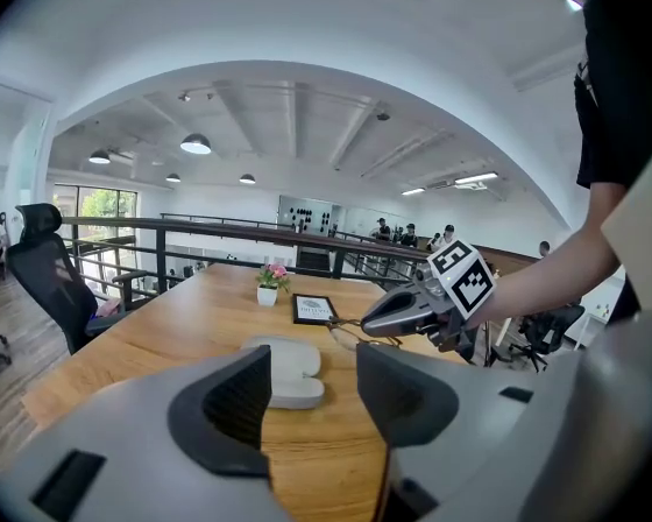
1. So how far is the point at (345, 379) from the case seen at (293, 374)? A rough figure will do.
I get 11 centimetres.
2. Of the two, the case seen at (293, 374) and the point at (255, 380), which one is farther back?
The case seen at (293, 374), I'd say.
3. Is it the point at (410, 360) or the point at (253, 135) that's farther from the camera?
The more distant is the point at (253, 135).
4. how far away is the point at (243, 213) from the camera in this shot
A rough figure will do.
Depth: 535 centimetres.
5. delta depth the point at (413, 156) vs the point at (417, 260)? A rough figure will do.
The gap is 293 centimetres.
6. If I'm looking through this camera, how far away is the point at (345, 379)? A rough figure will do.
About 33 centimetres.
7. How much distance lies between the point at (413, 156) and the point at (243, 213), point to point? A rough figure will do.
Best guess: 544 centimetres.
